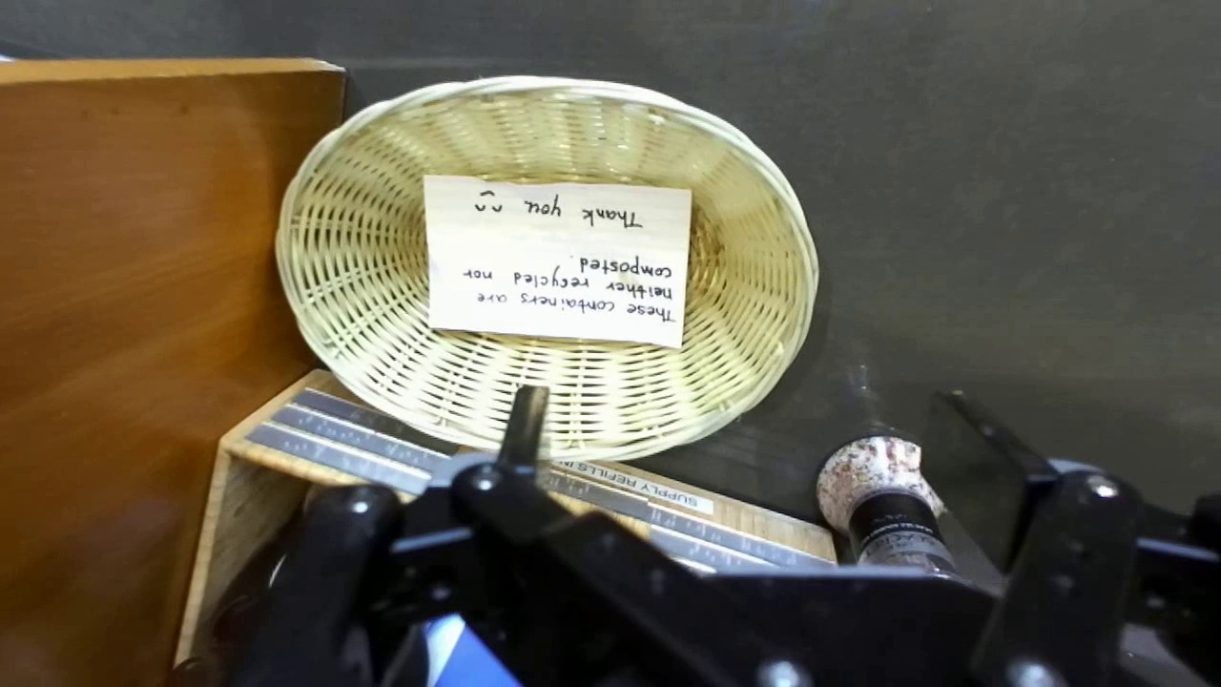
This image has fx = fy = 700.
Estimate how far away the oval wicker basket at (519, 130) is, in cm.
30.0
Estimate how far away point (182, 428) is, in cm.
28.7
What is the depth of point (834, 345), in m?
0.340
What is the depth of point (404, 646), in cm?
10.9
